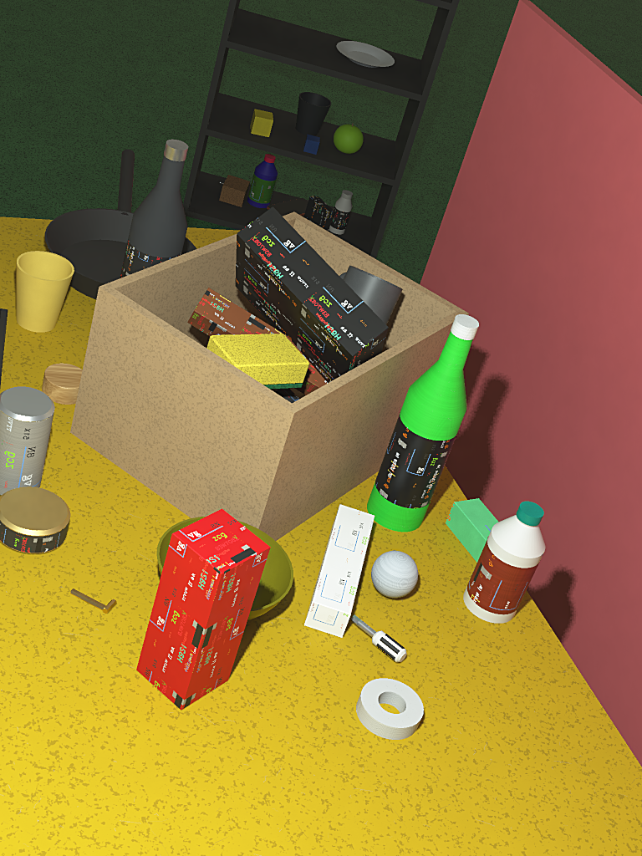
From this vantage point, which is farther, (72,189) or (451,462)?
(72,189)

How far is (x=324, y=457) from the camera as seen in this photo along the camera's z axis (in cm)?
167.7

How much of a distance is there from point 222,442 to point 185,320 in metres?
0.273

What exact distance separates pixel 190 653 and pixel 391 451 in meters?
0.451

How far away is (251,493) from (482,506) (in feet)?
1.148

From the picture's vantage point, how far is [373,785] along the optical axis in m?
1.415

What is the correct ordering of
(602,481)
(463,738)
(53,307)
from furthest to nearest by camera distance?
(602,481), (53,307), (463,738)

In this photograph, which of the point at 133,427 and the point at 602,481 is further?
the point at 602,481

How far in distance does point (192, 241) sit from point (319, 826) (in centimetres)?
116.1

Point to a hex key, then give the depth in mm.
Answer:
[94,602], 1515 mm

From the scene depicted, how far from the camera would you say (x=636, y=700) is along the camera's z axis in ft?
6.567

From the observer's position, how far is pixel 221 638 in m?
1.405

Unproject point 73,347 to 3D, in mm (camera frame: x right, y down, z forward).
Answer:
(-345, -113, 1917)

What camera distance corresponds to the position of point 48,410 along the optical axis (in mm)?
1580

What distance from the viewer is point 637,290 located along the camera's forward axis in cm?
199.1

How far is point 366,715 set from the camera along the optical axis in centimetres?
147.2

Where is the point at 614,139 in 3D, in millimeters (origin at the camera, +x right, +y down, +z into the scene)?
(435, -428, 2035)

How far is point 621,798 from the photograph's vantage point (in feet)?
4.896
